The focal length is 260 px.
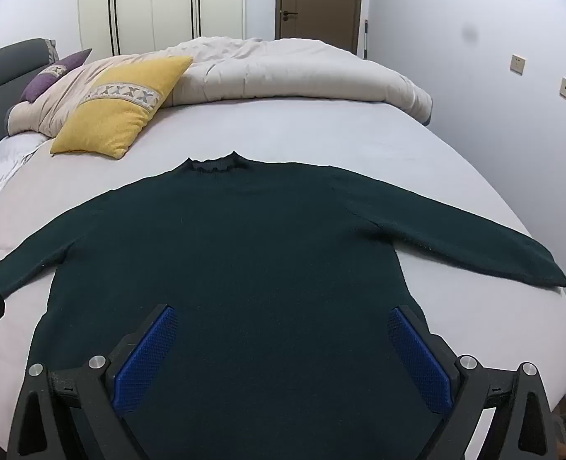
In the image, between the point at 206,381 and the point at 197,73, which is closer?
the point at 206,381

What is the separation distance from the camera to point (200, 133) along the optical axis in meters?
0.621

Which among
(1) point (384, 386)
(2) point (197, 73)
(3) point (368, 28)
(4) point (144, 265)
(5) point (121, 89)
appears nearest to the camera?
(1) point (384, 386)

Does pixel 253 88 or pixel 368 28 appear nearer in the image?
pixel 253 88

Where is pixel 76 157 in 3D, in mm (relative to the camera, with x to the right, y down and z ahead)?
(-618, -225, 565)

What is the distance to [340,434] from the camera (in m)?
0.175

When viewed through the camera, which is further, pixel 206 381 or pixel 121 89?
pixel 121 89

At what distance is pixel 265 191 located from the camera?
41.5 cm

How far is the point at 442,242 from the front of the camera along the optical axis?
35.7cm

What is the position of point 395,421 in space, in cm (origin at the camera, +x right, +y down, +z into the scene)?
(11.0, 18.5, 18.0)

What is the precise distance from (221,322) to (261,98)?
0.797 m

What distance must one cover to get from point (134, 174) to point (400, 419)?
62.2 centimetres

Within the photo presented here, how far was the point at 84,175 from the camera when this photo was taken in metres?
0.494

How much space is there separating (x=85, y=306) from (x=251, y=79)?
794mm

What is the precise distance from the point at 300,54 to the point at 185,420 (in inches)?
46.60

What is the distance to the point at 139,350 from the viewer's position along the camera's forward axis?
0.075 meters

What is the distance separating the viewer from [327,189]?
421 mm

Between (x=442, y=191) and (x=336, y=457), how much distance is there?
49.9 cm

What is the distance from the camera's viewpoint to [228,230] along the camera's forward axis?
35.3 centimetres

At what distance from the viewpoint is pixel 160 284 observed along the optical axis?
0.286m

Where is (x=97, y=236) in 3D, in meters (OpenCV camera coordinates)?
(-0.304, 0.007, 0.342)

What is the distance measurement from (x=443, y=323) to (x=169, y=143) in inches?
26.73

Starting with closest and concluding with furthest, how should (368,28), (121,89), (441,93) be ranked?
(121,89), (441,93), (368,28)
